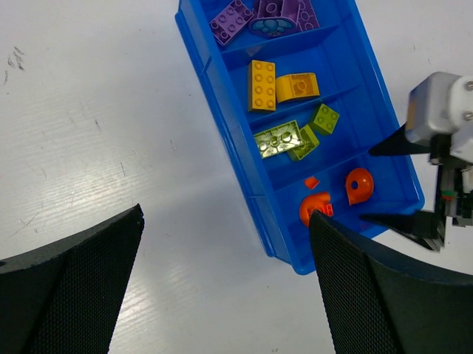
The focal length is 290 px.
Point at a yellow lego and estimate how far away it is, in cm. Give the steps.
Position in the image: (261, 71)
Endpoints: (261, 61), (261, 110)
Size in pixels = 110 - 61 = 49 px
Physical size ~ 6.4 cm
Depth = focal length * physical size / size in pixels = 290 * 6.4 / 49 = 37.9 cm
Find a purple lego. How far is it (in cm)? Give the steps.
Position in the image: (230, 21)
Endpoints: (220, 12), (239, 31)
Size in pixels = sqrt((239 - 220)**2 + (31 - 12)**2) = 27 px
Physical size ~ 3.1 cm
Depth = focal length * physical size / size in pixels = 290 * 3.1 / 27 = 33.3 cm
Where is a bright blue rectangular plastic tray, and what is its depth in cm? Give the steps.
Position in the image: (335, 51)
Endpoints: (225, 144), (384, 82)
Size in pixels = sqrt((384 - 225)**2 + (144 - 82)**2) = 171 px
Physical size ~ 20.8 cm
Depth = focal length * physical size / size in pixels = 290 * 20.8 / 171 = 35.3 cm
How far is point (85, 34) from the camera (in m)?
0.33
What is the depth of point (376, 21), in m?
0.46
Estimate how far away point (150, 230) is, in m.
0.34
